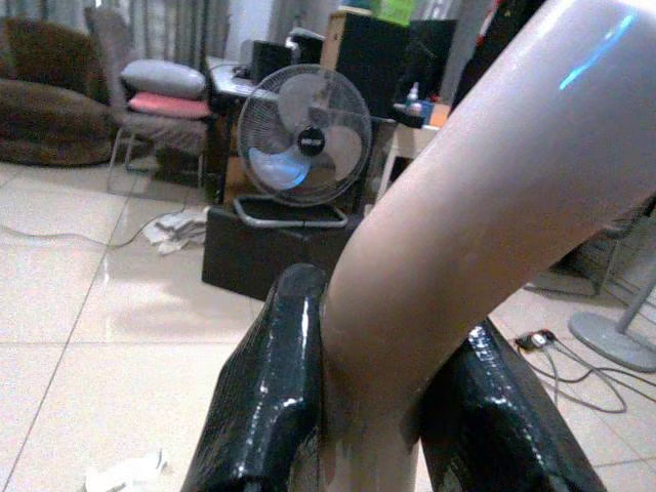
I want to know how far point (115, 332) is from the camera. 115.5 cm
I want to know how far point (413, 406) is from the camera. 6.7 cm
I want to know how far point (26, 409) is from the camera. 92.1 cm
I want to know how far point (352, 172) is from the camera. 135.7 cm
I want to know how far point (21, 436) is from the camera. 87.5 cm
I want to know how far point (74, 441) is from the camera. 88.4 cm
